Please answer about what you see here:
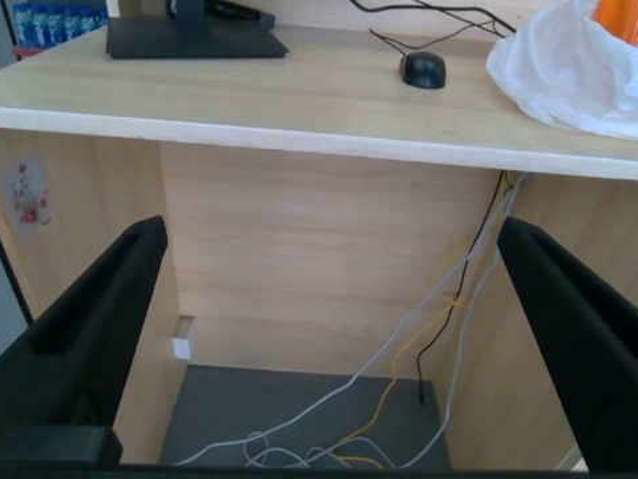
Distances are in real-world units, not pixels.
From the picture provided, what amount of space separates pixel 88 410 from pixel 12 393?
1.5 cm

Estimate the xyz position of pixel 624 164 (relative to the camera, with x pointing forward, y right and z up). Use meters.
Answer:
(0.411, 0.282, 0.069)

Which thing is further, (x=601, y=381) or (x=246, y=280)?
(x=246, y=280)

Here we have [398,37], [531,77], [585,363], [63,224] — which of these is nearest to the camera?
[585,363]

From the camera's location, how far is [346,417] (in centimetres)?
117.9

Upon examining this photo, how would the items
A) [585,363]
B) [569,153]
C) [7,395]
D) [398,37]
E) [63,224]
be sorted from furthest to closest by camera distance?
[398,37], [63,224], [569,153], [585,363], [7,395]

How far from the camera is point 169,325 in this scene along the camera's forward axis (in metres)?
1.055

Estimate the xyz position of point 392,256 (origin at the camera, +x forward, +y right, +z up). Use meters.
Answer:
(1.035, 0.172, -0.042)

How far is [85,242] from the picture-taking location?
2.035 ft

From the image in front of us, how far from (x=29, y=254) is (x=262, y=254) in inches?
22.73

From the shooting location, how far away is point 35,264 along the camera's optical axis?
50.9 cm

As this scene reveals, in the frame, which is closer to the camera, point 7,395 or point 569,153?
point 7,395

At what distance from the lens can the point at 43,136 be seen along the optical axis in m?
0.490

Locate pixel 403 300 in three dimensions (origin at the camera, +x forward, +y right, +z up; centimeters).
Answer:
(111.8, 21.4, -15.7)

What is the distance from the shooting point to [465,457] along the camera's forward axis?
1.055 m

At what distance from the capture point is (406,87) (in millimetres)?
520

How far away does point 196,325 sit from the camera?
1181 millimetres

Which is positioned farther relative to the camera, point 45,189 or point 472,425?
point 472,425

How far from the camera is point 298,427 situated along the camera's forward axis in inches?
45.23

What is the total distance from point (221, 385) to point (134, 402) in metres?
0.369

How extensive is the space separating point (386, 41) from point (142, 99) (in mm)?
427

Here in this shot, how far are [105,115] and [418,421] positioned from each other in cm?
110.9

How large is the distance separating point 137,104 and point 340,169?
54.1 cm
